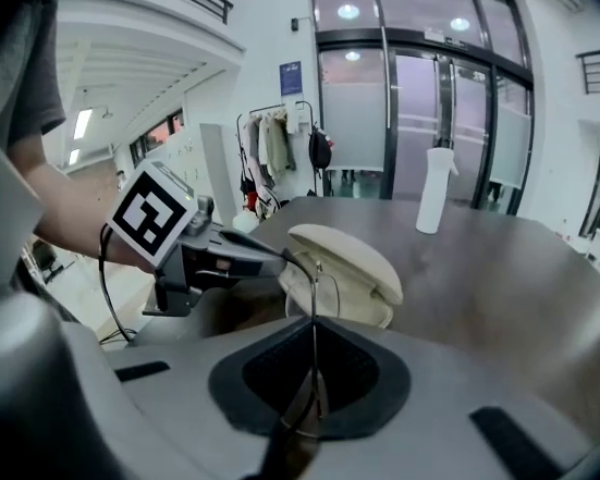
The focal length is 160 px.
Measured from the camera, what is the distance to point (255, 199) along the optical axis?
2299mm

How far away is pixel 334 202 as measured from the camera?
56.6 cm

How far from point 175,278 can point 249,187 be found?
2403mm

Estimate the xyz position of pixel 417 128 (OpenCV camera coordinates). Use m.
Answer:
(1.586, -1.538, 1.662)

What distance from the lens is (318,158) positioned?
5.661 feet

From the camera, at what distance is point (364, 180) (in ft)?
7.539

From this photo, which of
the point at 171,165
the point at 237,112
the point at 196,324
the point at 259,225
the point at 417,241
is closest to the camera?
the point at 196,324

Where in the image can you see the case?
(350,270)

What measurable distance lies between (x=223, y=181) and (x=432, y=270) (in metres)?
3.012

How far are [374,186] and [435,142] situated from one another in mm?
1125

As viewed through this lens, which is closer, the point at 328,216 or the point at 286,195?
the point at 328,216

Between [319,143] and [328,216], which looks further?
[319,143]

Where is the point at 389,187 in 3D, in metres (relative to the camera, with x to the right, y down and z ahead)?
(1.328, -0.788, 2.186)

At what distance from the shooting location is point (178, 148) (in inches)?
86.35

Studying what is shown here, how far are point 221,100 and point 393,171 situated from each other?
9.492 ft

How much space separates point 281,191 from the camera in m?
2.450

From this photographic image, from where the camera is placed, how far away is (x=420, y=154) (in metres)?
1.812

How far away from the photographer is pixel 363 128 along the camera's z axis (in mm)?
1926
